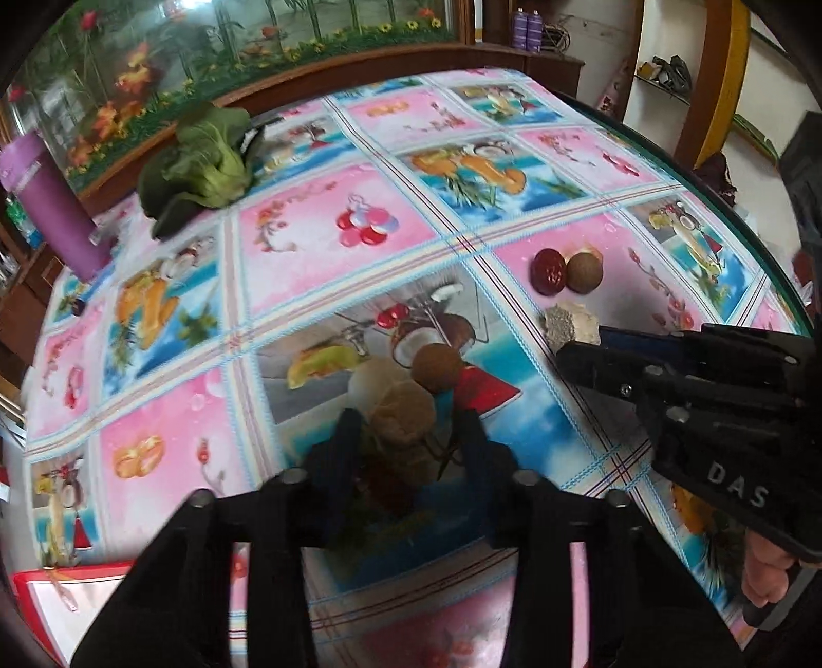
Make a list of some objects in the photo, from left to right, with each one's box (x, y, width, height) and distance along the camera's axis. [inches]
- green leafy vegetable: [138, 103, 114, 136]; 7.5 in
- beige round nut: [348, 357, 62, 62]; 5.6 in
- brown round nut: [369, 380, 67, 66]; 4.7 in
- brown round nut: [412, 343, 52, 51]; 4.9 in
- brown round nut: [530, 248, 37, 48]; 5.9 in
- brown round nut: [567, 252, 36, 42]; 5.8 in

